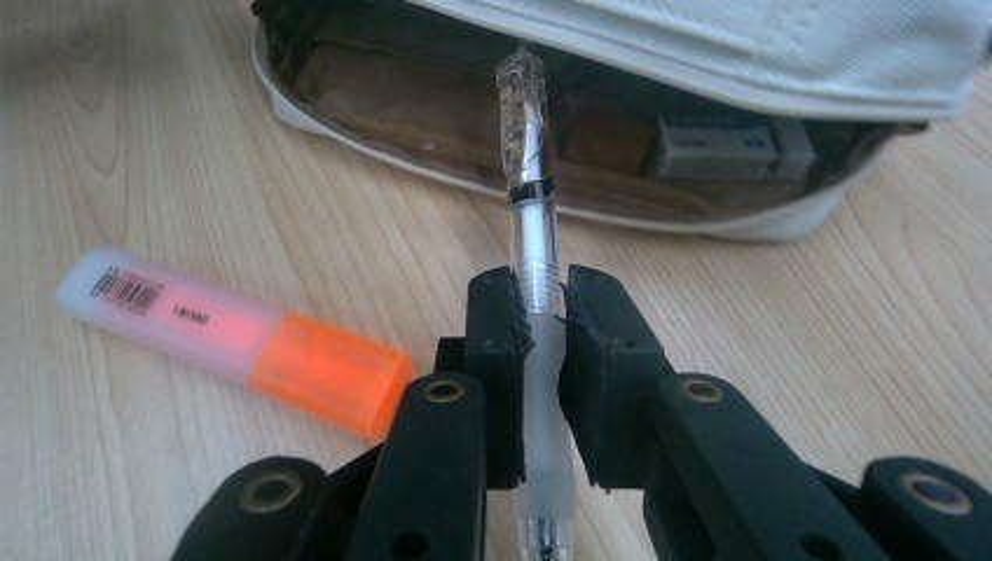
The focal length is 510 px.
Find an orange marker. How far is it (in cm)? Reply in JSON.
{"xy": [300, 361], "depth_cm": 14.0}
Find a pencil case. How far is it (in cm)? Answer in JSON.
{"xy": [824, 78], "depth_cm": 11.4}
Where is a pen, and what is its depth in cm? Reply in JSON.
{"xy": [546, 494], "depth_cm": 8.6}
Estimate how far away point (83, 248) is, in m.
0.18
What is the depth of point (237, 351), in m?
0.14
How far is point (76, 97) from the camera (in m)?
0.22
